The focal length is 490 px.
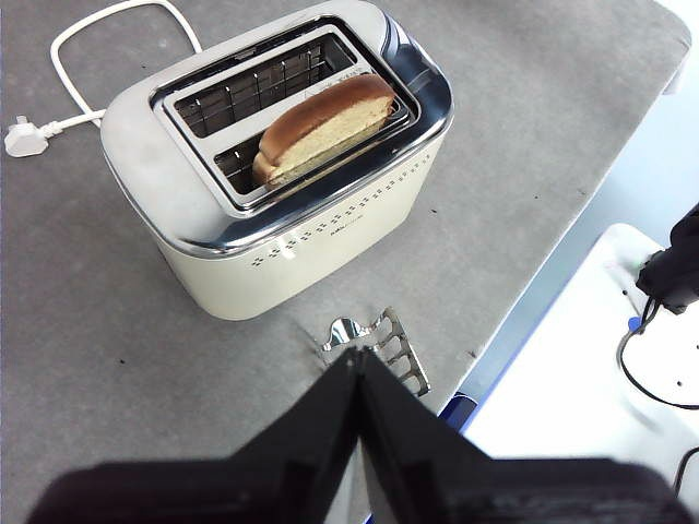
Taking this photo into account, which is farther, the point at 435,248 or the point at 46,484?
the point at 435,248

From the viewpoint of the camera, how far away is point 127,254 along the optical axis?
48.6 centimetres

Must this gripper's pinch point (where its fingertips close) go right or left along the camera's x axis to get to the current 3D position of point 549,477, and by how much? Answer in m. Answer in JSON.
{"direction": "right", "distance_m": 0.021}

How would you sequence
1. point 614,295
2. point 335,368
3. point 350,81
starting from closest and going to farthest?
point 335,368 → point 350,81 → point 614,295

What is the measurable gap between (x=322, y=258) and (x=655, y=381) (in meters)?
0.37

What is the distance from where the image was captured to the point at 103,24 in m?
0.58

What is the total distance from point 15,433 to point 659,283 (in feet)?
2.05

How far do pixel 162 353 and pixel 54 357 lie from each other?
0.09 m

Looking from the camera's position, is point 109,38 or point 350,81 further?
point 109,38

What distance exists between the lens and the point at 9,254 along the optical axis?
0.47 meters

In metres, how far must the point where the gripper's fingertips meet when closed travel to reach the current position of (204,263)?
0.22

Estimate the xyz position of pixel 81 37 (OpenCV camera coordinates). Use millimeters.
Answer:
(-319, -260, 574)

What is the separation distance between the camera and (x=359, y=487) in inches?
17.26

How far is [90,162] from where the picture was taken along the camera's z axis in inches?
20.38

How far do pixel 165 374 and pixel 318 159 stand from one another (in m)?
0.25

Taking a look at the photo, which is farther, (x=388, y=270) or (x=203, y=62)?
(x=388, y=270)

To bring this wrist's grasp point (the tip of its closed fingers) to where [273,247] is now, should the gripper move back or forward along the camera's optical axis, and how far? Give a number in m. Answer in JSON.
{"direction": "forward", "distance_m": 0.207}

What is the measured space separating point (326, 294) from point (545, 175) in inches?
11.93

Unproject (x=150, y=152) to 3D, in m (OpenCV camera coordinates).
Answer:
(-0.137, -0.073, 0.330)

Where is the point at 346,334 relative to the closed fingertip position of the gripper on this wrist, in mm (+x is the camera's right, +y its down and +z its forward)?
(-11, 44, 354)

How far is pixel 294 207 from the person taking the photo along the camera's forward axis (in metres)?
0.33

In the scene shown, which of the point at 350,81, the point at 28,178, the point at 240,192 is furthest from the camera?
the point at 28,178

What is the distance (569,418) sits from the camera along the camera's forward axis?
48.7cm

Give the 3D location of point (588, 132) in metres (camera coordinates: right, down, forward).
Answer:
(0.288, -0.163, 0.624)

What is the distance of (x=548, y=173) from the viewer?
593 millimetres

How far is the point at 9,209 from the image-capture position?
0.49 metres

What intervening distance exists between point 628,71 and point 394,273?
17.81 inches
